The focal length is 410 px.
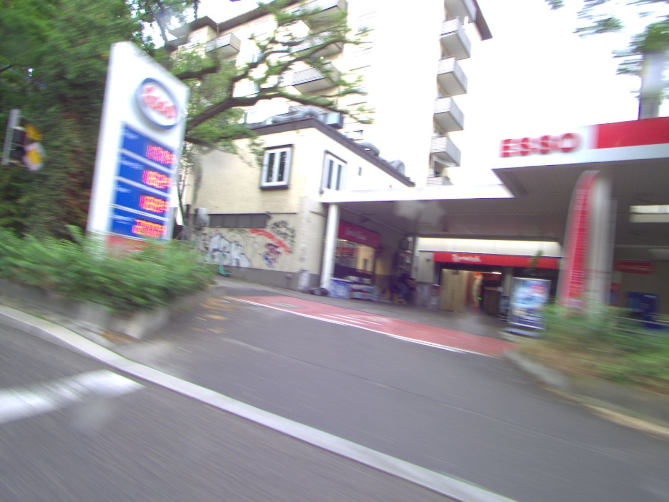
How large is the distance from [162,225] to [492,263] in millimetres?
21460

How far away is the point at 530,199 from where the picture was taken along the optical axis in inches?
604

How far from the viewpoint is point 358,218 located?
22076 millimetres

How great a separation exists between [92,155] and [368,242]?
14840mm

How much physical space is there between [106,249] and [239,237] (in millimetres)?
14523

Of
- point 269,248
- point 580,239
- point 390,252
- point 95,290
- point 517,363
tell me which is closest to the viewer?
point 95,290

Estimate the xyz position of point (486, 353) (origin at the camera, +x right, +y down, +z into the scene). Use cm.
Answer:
(308, 200, 830)

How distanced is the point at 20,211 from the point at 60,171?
1.47 meters

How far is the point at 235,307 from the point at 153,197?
10.7ft

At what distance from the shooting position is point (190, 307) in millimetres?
8783

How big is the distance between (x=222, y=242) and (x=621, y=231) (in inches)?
745

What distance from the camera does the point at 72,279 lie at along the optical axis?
247 inches

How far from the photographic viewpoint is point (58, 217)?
8041mm

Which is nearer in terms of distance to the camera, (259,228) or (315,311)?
(315,311)

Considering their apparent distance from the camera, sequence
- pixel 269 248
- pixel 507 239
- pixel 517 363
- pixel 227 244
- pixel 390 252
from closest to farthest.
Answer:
pixel 517 363, pixel 269 248, pixel 227 244, pixel 507 239, pixel 390 252

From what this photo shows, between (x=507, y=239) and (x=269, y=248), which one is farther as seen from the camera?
(x=507, y=239)

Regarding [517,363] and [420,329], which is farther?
[420,329]

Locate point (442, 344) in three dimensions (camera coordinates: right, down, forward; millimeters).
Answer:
(2318, 1935, 8834)

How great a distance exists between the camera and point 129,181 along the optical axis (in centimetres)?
788

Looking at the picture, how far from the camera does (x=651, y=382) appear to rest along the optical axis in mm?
5226

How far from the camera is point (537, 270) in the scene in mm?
24581

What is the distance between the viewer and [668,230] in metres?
17.5

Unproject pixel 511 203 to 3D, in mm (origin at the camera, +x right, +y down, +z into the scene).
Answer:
(6913, -1784, 16079)
